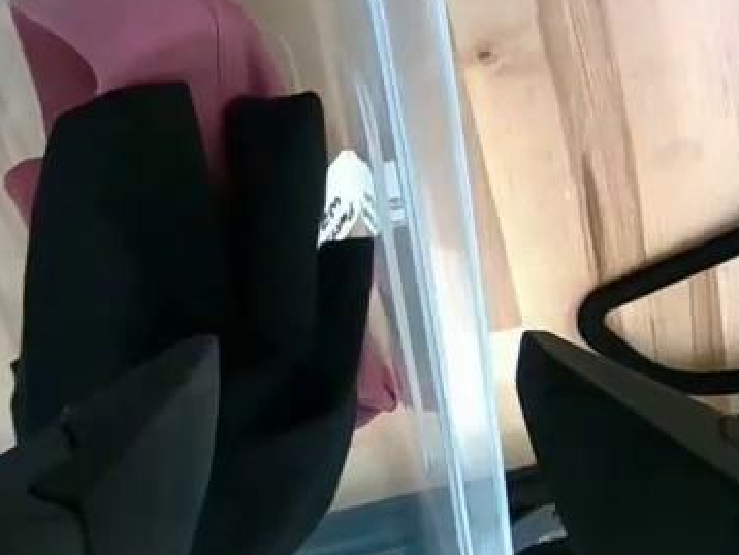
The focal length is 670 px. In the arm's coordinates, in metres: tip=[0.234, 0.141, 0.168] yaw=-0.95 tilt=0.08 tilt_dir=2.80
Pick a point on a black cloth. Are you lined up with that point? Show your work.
Black cloth: at (188, 279)
Where the gripper would land: (377, 135)
Gap right in the image ≈ -0.052 m
Gap up in the image ≈ -0.019 m
Image right, in the arm's axes = (cos(yaw), sin(yaw)) = (cos(-0.95), sin(-0.95)) = (0.582, -0.813)
Image up, in the arm's axes = (-sin(yaw), cos(yaw)) = (0.813, 0.582)
Move = gap right × image right + gap up × image up = -0.052 × (0.582, -0.813) + (-0.019) × (0.813, 0.582) = (-0.046, 0.031) m
Goal = tip + move = (0.234, 0.141) + (-0.046, 0.031) = (0.188, 0.172) m
Length of the move = √((-0.046)² + 0.031²) = 0.055 m
Lined up (within 0.02 m)? 0.055 ≥ 0.02, so no
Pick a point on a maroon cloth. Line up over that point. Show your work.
Maroon cloth: at (129, 29)
Where the gripper would land: (377, 135)
Gap right in the image ≈ -0.074 m
Gap up in the image ≈ 0.044 m
Image right, in the arm's axes = (cos(yaw), sin(yaw)) = (cos(-0.95), sin(-0.95)) = (0.582, -0.813)
Image up, in the arm's axes = (-sin(yaw), cos(yaw)) = (0.813, 0.582)
Move = gap right × image right + gap up × image up = -0.074 × (0.582, -0.813) + 0.044 × (0.813, 0.582) = (-0.007, 0.086) m
Goal = tip + move = (0.234, 0.141) + (-0.007, 0.086) = (0.227, 0.227) m
Length of the move = √((-0.007)² + 0.086²) = 0.086 m
Already lined up (within 0.02 m)? 0.086 ≥ 0.02, so no
